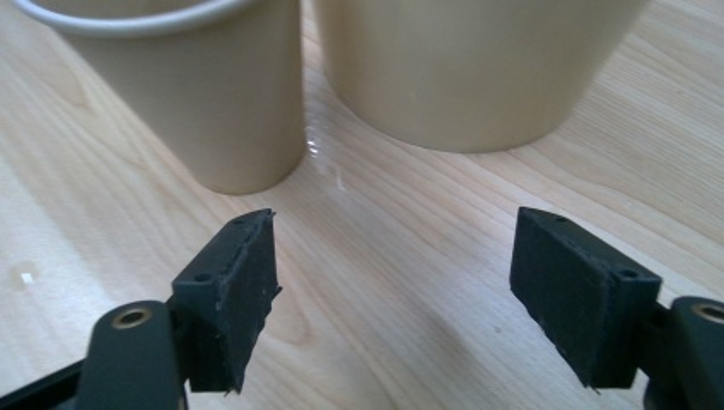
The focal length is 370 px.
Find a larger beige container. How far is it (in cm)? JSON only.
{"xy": [463, 72], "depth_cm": 12.7}
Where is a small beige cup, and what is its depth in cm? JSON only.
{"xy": [197, 58], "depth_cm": 8.8}
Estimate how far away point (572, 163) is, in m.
0.162
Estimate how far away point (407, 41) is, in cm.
12.5
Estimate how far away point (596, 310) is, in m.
0.068
